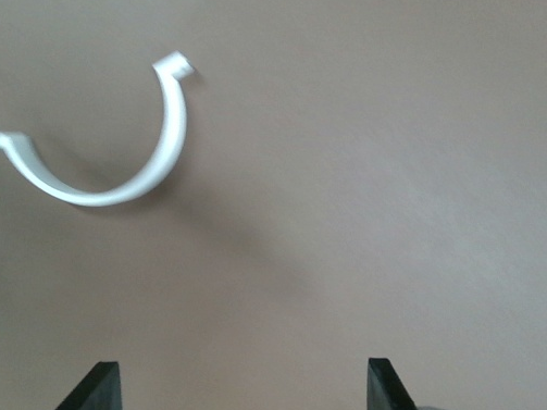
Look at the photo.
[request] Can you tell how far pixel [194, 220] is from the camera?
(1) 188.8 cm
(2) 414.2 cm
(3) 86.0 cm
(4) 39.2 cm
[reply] 4
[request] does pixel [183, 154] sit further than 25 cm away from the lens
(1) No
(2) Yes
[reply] 2
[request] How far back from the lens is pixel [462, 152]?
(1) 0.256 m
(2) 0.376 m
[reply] 2
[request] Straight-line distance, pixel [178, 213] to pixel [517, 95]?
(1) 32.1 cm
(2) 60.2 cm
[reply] 1
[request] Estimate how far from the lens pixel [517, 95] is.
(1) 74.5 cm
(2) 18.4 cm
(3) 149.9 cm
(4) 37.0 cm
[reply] 4
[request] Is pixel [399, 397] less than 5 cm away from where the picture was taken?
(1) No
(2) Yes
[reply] 1
